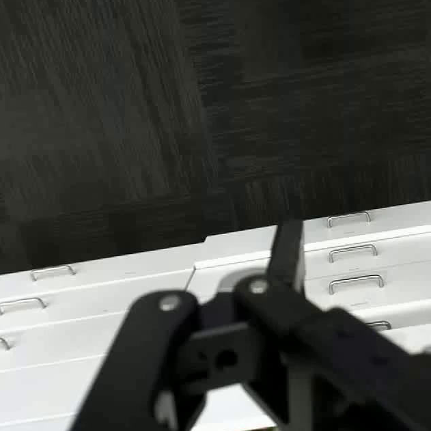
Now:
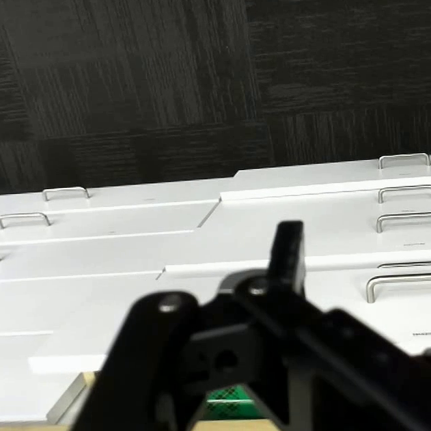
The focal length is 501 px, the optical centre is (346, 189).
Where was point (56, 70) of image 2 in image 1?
[30, 160]
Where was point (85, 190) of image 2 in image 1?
[69, 268]
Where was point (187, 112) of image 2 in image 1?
[155, 186]
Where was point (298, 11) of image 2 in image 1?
[247, 96]
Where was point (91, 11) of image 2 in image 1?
[60, 108]
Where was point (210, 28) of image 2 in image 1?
[170, 115]
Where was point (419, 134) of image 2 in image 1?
[360, 189]
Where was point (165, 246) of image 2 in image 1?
hidden
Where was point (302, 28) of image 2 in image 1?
[251, 109]
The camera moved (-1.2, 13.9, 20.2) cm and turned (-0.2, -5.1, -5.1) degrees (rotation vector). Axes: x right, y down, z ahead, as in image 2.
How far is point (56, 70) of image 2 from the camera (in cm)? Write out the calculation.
Match in image 1: (30, 160)
Lens distortion: small
Without the rotation = (30, 160) rotated by (0.2, 5.1, 5.1) degrees = (93, 135)
Parallax in y = 135 - 70 = 65 px
Pixels from centre = 135 - 189 = -54 px
Depth = (focal length * move down - pixels from centre * move ahead) / parallax = (501 * 13.9 - (-54) * 20.2) / 65 = (6963.9 - (-1090.8)) / 65 = 8054.7 / 65 = 123.9 cm
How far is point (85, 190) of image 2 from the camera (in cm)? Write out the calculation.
Match in image 1: (69, 268)
Lens distortion: small
Without the rotation = (69, 268) rotated by (0.2, 5.1, 5.1) degrees = (119, 241)
Parallax in y = 241 - 190 = 51 px
Pixels from centre = 241 - 189 = 52 px
Depth = (focal length * move down - pixels from centre * move ahead) / parallax = (501 * 13.9 - 52 * 20.2) / 51 = (6963.9 - 1050.4) / 51 = 5913.5 / 51 = 116.0 cm
